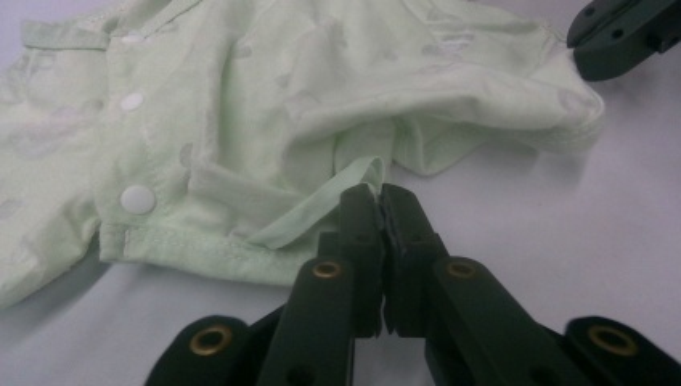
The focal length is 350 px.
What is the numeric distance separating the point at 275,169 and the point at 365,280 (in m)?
0.038

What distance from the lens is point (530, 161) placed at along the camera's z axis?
12.3cm

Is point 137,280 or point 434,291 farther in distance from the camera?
point 137,280

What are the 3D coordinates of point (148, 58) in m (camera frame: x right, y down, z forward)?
(-0.078, -0.054, 0.140)

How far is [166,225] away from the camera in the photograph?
0.102 m

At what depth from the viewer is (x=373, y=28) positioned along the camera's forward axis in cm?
13.6

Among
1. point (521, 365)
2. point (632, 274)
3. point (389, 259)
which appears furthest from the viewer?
point (632, 274)

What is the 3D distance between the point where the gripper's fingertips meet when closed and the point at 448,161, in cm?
3.1

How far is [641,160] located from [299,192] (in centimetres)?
12.3

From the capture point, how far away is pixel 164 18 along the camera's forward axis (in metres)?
0.160

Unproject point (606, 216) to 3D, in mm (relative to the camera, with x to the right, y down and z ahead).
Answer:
(87, 7, 113)

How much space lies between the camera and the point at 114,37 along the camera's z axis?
15.0 cm

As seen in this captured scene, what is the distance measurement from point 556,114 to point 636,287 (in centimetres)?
6.1

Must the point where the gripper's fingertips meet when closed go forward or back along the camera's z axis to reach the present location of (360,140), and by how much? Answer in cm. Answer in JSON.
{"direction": "back", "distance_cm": 1.8}

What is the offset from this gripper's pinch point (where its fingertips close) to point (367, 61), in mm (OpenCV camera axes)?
(-1, -52, 6)

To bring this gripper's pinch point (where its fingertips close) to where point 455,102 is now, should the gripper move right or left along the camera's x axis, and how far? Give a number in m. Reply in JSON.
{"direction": "right", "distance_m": 0.018}

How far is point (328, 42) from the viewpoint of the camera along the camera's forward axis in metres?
0.116

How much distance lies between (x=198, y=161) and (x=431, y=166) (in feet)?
0.231

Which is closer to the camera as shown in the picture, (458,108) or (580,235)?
(458,108)

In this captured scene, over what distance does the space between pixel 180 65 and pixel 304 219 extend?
0.088 metres

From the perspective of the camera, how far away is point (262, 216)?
8.9 centimetres

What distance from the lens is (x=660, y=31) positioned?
110 millimetres

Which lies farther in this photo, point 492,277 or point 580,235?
point 580,235

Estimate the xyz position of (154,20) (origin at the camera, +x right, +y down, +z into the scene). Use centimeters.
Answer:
(-8.6, -8.0, 15.9)

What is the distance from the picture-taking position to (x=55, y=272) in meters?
0.104

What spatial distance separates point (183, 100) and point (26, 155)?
0.067 meters

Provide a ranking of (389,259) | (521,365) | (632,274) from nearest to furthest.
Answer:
(521,365) < (389,259) < (632,274)
